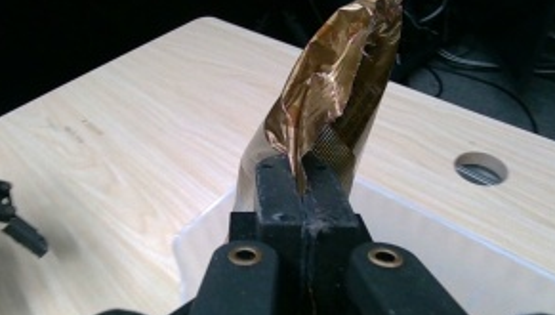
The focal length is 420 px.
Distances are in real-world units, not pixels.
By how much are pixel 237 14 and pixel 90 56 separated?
53.3cm

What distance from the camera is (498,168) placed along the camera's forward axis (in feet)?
1.444

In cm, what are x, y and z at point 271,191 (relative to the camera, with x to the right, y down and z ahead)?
(-0.1, 0.7, 8.8)

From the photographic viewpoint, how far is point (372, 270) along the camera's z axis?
0.067 metres

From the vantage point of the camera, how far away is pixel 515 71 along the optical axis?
1432 mm

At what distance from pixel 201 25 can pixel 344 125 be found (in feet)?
2.212

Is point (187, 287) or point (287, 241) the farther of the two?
point (187, 287)

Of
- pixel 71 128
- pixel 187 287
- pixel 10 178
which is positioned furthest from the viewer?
pixel 71 128

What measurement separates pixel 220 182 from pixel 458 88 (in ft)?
4.360

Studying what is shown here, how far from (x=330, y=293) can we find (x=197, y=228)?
0.235 m

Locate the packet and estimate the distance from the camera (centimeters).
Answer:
(340, 62), 9.9 centimeters

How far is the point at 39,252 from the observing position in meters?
0.349

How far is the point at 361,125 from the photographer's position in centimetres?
11.6

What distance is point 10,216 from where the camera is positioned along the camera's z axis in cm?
34.3

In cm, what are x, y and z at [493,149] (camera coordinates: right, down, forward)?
(22.5, -0.8, 44.9)

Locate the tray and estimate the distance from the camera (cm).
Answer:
[466,272], 28.5 cm

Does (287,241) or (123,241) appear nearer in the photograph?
(287,241)

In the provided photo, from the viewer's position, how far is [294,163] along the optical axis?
3.89 inches

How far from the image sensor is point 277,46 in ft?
2.119
